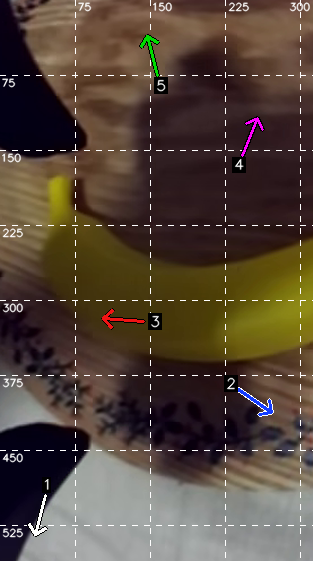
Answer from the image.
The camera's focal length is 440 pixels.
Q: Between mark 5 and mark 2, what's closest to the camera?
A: Mark 2.
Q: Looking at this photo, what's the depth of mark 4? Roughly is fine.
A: 158 millimeters.
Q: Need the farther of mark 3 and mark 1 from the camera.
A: Mark 1.
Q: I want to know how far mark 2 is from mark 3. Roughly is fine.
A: 67 millimeters.
